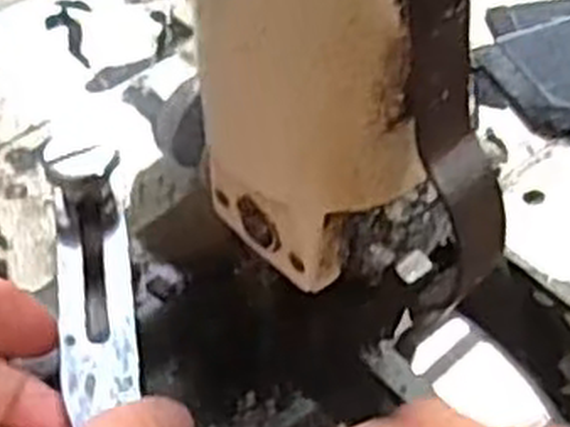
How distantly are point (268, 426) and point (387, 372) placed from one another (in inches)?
1.32

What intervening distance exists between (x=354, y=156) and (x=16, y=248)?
140 mm

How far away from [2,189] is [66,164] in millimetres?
33

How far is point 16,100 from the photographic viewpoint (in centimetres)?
33.0

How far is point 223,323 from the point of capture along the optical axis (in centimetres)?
27.1

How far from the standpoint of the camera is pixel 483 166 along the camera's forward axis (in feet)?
0.580

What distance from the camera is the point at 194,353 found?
268 millimetres

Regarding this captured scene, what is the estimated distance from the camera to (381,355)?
0.785 feet

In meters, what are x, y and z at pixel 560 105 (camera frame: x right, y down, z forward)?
(0.088, -0.034, 0.314)

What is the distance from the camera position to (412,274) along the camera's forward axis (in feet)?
0.671

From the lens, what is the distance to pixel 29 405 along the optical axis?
0.244 metres

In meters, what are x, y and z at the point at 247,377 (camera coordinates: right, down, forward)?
(-0.009, 0.042, 0.261)

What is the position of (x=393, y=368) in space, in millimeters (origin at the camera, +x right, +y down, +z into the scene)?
(26, 37, 238)

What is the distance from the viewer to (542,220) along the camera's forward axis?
291 mm

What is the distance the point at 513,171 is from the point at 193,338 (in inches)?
4.31

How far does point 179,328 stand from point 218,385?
0.81 inches

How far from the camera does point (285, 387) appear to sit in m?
0.255
